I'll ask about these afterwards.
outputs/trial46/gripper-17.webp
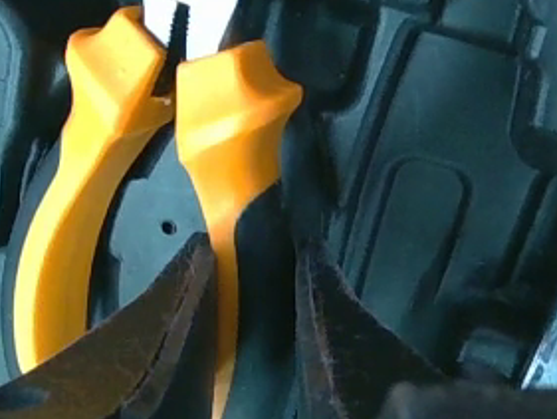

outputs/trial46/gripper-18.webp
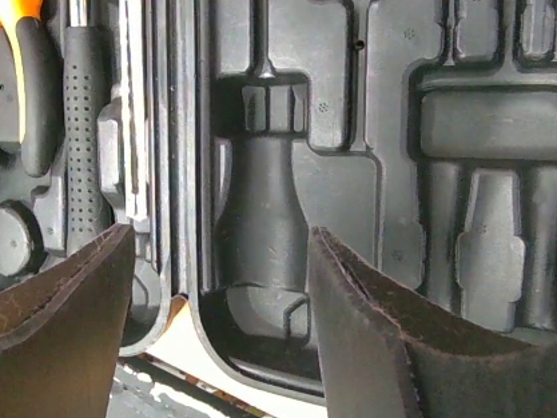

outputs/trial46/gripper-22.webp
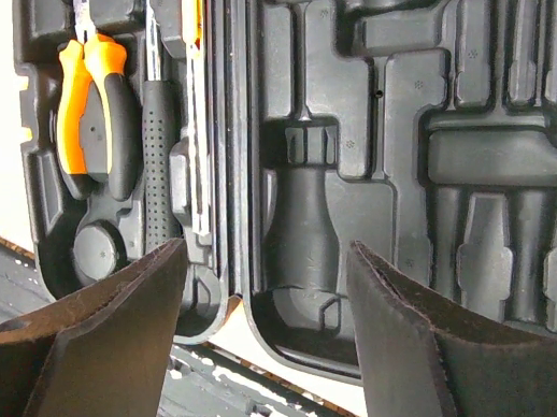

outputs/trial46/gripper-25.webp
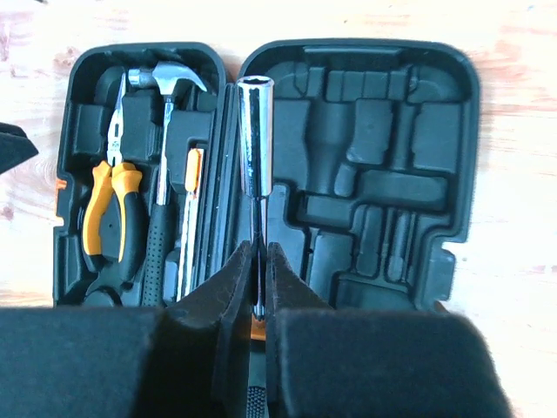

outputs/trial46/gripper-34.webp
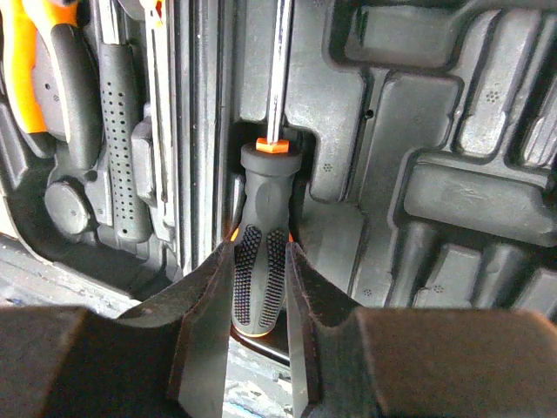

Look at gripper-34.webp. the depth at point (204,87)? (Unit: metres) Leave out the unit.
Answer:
0.132
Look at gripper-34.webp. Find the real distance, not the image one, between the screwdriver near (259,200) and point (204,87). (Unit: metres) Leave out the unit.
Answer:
0.049
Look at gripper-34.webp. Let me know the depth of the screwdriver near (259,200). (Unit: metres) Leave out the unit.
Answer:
0.135
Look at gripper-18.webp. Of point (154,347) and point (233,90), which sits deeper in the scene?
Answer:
point (154,347)
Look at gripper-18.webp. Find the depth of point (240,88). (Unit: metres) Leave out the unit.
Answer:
0.198
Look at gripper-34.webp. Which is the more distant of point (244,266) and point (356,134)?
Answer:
point (244,266)
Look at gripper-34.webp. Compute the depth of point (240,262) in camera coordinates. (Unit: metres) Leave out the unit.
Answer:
0.148
